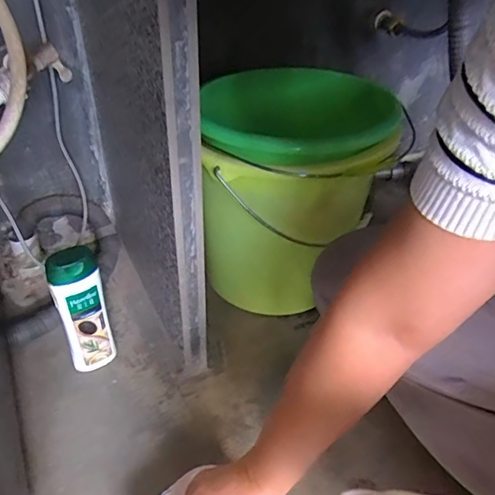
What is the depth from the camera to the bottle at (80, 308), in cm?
71.4
